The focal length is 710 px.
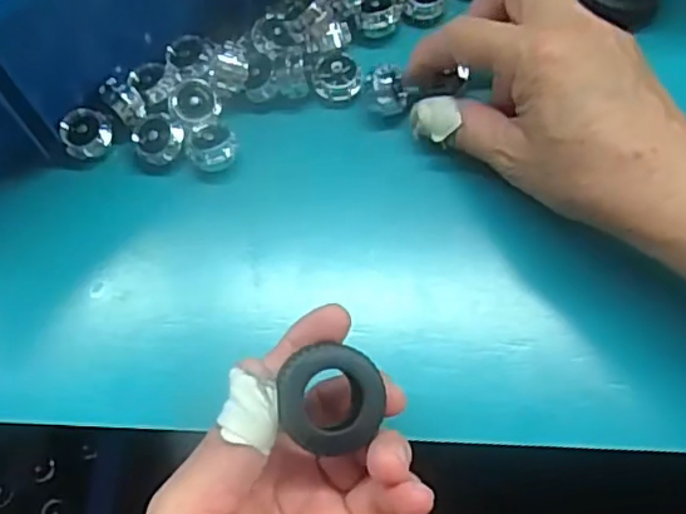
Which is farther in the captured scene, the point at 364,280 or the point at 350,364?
the point at 364,280

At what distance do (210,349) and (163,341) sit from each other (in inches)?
0.87

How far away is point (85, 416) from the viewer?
0.30m

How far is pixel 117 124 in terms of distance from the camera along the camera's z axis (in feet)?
1.13

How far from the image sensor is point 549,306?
1.044 feet

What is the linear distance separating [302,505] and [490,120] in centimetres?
18.0

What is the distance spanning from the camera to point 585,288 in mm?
319

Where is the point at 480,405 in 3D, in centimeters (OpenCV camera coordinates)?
(5.9, 6.4, 30.6)

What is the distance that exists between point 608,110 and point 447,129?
0.08 metres

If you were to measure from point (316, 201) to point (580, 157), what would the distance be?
0.405ft

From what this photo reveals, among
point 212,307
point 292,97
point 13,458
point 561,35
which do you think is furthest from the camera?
point 13,458

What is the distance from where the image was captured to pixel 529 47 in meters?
0.29

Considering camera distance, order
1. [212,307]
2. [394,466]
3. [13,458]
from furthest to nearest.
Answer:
[13,458], [212,307], [394,466]

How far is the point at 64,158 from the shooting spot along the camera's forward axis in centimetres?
34.1

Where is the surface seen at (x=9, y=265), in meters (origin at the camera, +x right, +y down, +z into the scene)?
(-0.160, 0.004, 0.333)

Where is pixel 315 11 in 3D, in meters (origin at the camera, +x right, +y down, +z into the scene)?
(-0.014, -0.121, 0.349)

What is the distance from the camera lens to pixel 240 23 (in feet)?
1.20

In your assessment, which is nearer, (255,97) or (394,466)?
(394,466)

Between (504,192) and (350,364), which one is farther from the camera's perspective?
(504,192)

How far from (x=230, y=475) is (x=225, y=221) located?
14.4 centimetres

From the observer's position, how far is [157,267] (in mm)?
332

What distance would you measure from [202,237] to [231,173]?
35 millimetres

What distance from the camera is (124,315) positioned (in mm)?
322
